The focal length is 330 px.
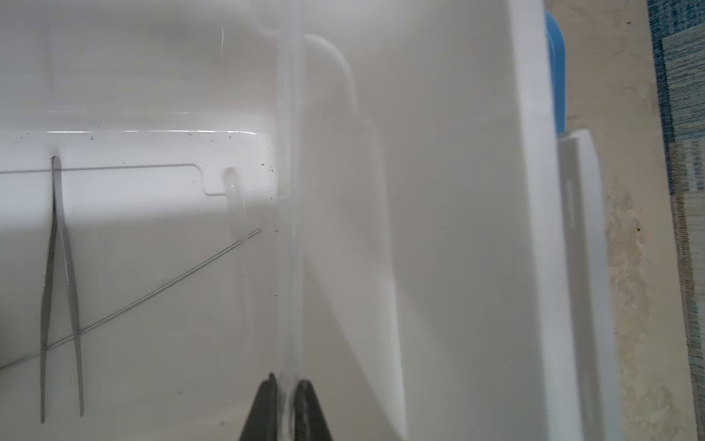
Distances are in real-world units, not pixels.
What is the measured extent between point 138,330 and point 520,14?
227mm

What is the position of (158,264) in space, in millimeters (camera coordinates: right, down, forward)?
(-123, 26, 191)

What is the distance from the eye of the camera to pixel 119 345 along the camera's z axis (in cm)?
17.9

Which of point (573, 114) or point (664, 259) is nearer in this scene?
point (573, 114)

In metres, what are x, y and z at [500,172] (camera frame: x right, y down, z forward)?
(0.038, -0.012, 0.097)

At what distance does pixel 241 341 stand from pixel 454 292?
16.0 centimetres

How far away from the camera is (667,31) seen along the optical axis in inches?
21.07

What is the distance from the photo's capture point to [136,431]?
0.183 meters

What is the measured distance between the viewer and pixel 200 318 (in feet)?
0.668

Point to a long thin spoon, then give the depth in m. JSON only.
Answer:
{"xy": [151, 295], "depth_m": 0.188}

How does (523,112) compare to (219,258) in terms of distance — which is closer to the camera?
(523,112)

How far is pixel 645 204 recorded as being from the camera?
47.3 cm

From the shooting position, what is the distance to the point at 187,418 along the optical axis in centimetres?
19.9

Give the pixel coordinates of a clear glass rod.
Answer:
(291, 182)

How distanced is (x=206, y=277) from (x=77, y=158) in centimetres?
10.3

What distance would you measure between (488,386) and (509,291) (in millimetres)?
28

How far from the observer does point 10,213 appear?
151 mm

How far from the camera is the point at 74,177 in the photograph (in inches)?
6.56

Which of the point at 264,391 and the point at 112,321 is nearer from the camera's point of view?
the point at 264,391
